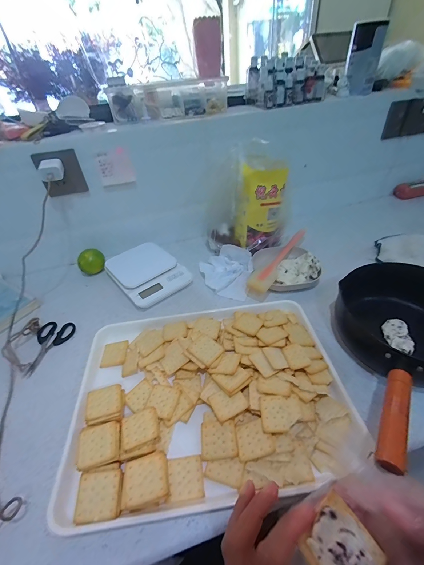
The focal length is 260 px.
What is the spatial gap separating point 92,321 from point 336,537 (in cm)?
50.4

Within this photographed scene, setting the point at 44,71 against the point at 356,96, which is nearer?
the point at 44,71

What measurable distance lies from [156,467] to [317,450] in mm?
203

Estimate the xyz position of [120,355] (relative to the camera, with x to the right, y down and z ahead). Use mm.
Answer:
(-165, 130, 468)

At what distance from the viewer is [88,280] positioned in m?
0.646

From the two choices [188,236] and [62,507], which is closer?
[62,507]

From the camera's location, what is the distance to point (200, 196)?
2.357ft

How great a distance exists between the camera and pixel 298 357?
1.347 ft

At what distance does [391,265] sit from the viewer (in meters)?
0.499

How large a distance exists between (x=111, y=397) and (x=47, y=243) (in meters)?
0.478

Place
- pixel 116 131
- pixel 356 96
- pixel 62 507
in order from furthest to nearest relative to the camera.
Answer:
pixel 356 96 > pixel 116 131 > pixel 62 507

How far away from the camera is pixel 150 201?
750mm

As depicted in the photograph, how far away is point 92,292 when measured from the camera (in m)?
0.613

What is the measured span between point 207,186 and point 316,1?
232.2 centimetres

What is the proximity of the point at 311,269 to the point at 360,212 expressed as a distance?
1.404 feet

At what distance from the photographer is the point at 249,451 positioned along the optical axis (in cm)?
33.0

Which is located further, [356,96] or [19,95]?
[356,96]

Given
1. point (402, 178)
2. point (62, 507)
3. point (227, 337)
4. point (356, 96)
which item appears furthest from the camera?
point (402, 178)

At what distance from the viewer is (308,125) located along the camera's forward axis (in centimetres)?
68.1

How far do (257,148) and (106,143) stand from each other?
0.339 meters

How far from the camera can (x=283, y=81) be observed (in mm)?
619

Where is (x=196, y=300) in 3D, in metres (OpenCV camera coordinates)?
(-0.033, 0.038, 0.565)

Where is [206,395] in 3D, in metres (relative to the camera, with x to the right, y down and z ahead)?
(-0.008, 0.169, 0.392)
